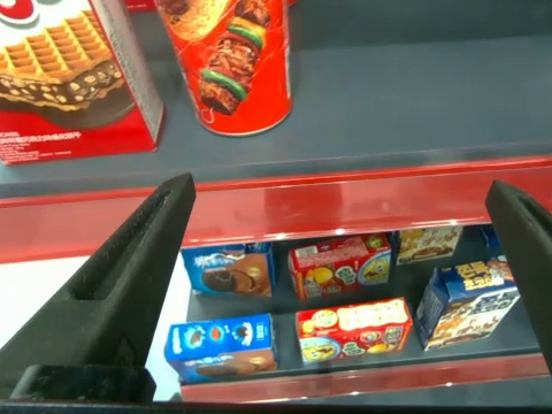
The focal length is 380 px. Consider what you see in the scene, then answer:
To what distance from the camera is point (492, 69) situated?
270 millimetres

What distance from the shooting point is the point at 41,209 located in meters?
0.230

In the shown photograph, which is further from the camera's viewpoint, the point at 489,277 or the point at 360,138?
the point at 489,277

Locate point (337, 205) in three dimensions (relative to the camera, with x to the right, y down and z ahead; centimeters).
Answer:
(3.8, -0.1, 22.6)

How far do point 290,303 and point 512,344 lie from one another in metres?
0.333

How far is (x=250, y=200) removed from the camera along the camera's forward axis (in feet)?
0.742

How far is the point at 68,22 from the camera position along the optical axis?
0.180 meters

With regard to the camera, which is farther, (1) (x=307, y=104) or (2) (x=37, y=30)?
(1) (x=307, y=104)

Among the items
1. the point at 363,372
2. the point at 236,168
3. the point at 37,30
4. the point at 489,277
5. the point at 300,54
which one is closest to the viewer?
the point at 37,30

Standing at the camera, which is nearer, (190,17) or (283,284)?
(190,17)

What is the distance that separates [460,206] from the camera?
22.2 centimetres

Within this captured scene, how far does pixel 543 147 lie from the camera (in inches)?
8.36

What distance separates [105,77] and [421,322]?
19.17 inches

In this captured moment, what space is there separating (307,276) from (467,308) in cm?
22.3

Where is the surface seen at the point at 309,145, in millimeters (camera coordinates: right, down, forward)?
(22, -38, 233)

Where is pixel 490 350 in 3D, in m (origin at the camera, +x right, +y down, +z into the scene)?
(0.308, 0.206, 0.507)

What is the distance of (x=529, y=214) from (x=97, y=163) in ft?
0.748

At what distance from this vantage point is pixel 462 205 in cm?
22.2

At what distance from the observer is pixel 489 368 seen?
51.5cm

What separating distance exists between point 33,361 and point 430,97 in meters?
0.260

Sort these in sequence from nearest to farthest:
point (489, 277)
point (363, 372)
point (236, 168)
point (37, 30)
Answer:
1. point (37, 30)
2. point (236, 168)
3. point (489, 277)
4. point (363, 372)

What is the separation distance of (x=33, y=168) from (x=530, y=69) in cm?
35.0

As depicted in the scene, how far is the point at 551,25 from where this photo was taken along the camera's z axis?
1.034ft
